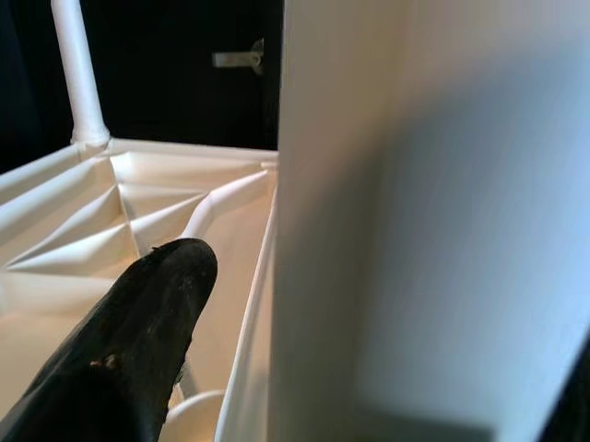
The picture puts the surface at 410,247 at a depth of 45 millimetres.
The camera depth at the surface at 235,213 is 429 millimetres.
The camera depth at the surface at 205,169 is 476 millimetres.
